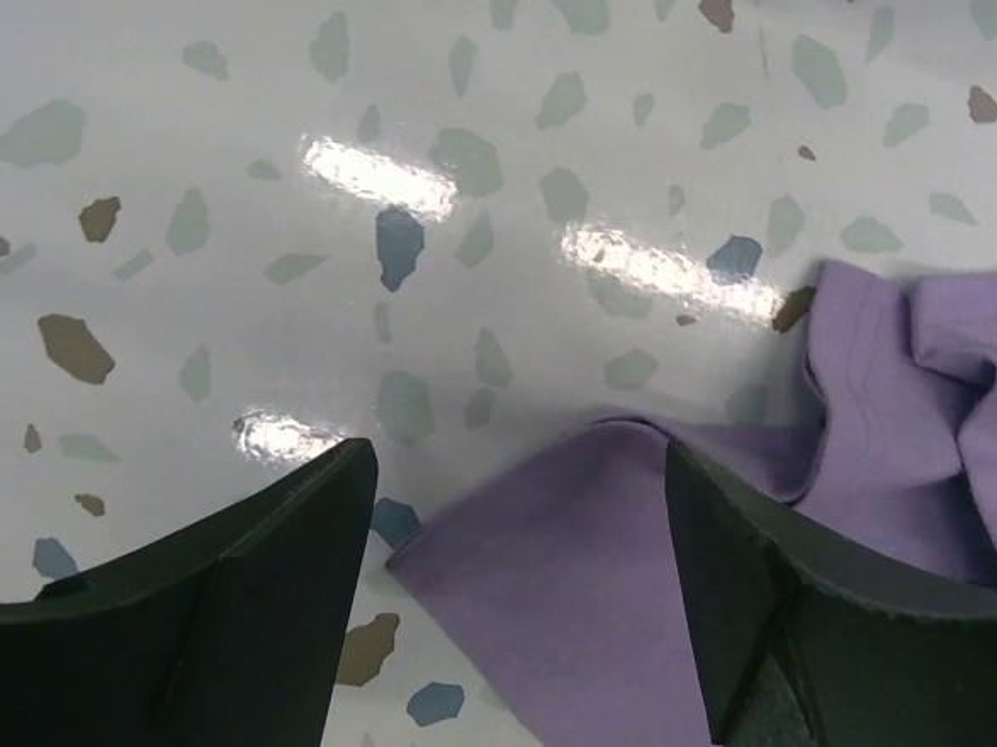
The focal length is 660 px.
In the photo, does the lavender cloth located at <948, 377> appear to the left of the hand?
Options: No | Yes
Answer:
No
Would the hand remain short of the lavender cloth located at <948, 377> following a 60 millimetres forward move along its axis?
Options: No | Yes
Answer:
No
